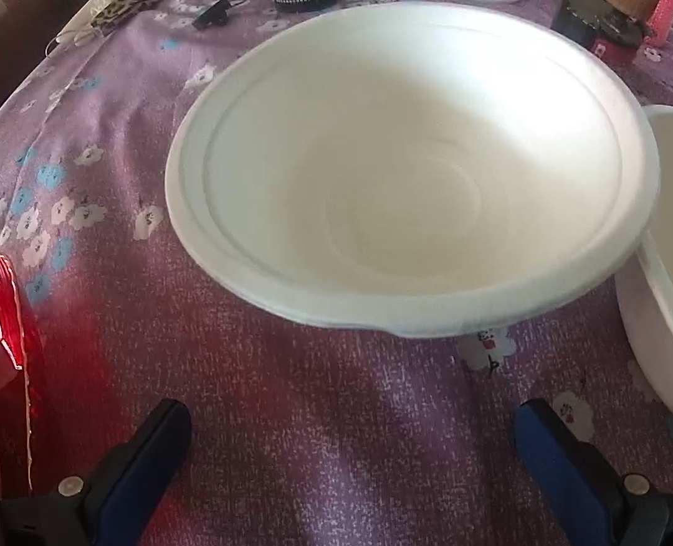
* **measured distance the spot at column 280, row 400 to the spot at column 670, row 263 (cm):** 17.0
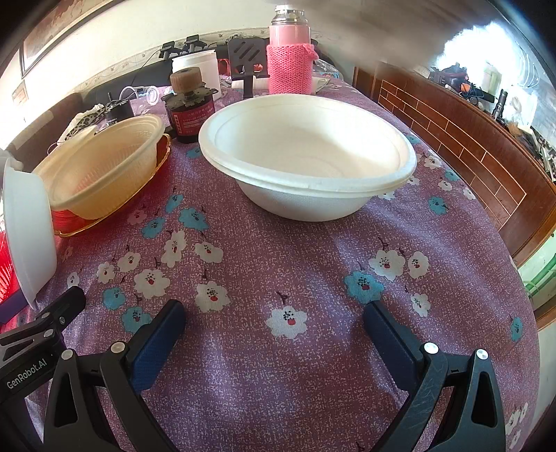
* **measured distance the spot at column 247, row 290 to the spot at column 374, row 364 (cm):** 8.2
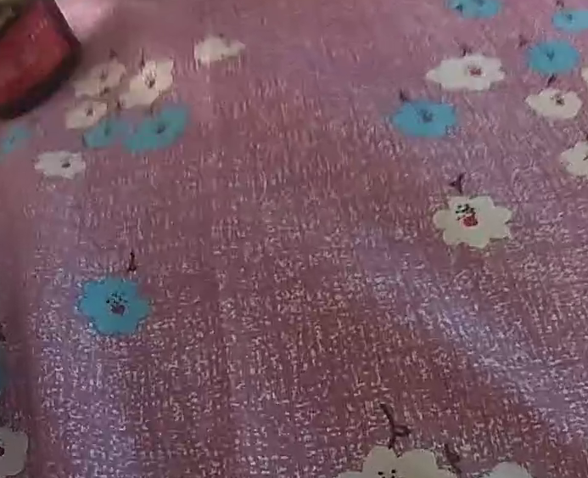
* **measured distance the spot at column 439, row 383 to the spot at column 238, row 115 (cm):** 11.8
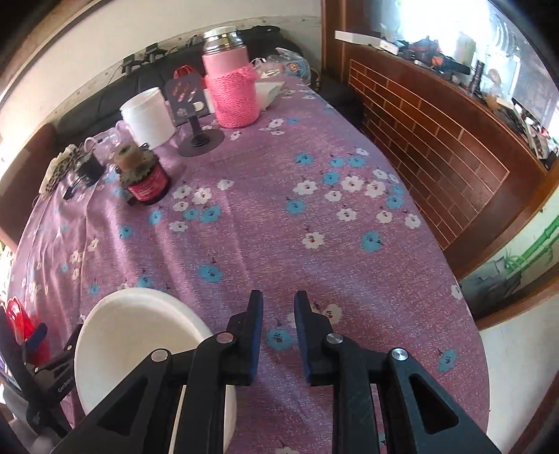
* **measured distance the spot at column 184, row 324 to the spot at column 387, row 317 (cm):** 16.5
